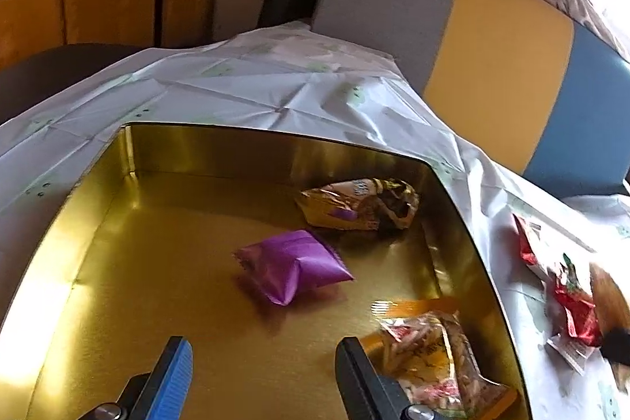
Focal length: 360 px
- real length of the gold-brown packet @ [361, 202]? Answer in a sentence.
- In the real world, the longest dimension of the gold-brown packet @ [361, 202] is about 97 mm.
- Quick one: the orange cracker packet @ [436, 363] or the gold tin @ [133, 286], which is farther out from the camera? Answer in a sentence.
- Between the gold tin @ [133, 286] and the orange cracker packet @ [436, 363], the greater distance from the camera belongs to the gold tin.
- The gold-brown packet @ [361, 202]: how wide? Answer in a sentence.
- A grasp on the gold-brown packet @ [361, 202] requires a jaw opening of about 40 mm.
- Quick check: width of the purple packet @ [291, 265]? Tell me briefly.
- The breadth of the purple packet @ [291, 265] is about 55 mm.
